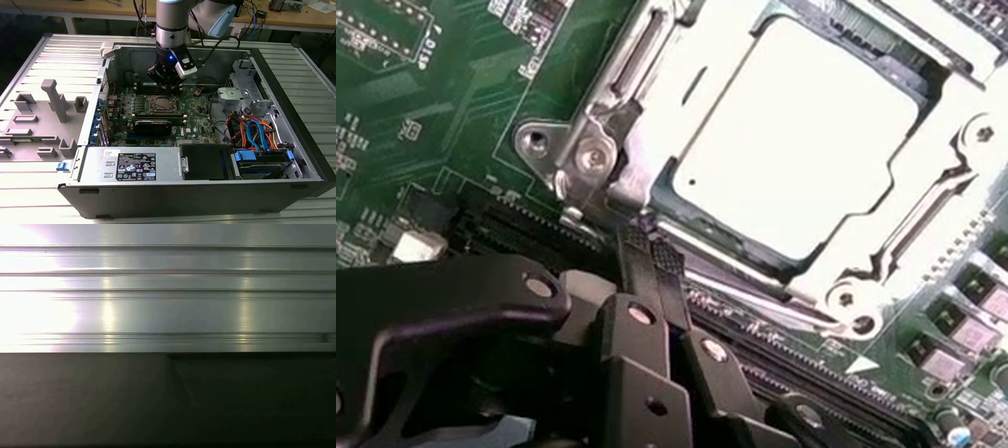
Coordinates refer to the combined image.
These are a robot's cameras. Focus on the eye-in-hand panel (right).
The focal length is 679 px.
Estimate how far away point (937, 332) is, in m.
0.17
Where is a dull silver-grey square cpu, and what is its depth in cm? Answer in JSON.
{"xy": [817, 118], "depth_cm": 14.0}
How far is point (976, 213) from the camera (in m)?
0.16
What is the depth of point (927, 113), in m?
0.14
